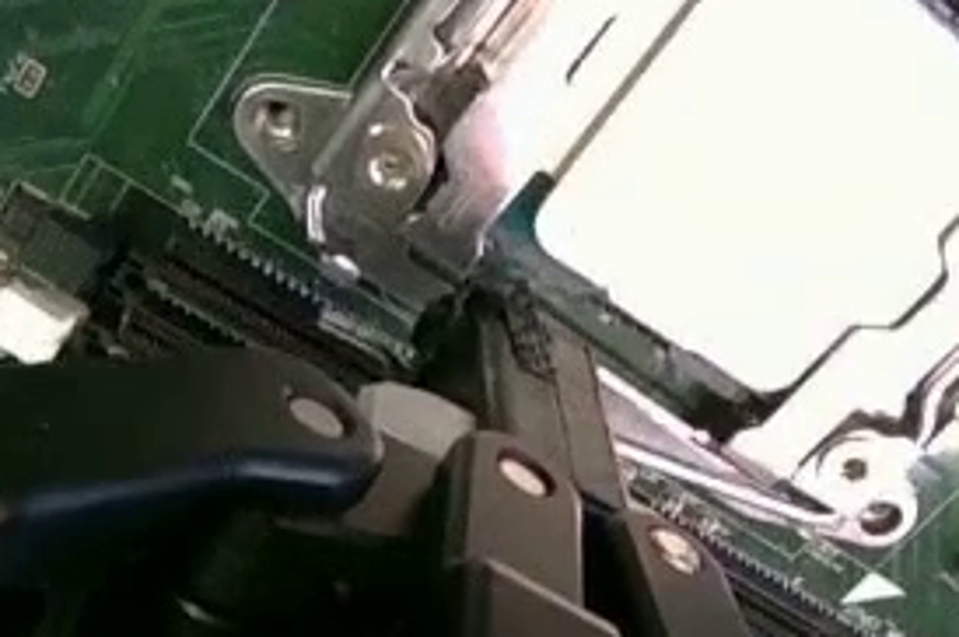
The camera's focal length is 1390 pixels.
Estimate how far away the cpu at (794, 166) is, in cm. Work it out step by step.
Real span: about 4.4 cm
Edge pixels: (666, 334), (918, 7)
Apparent span = sqrt((918 - 666)^2 + (334 - 7)^2) = 413 px
Distance = focal length * real span / apparent span = 1390 * 4.4 / 413 = 14.8 cm
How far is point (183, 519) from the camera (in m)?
0.104
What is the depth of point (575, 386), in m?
0.149
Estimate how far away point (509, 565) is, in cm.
10.7
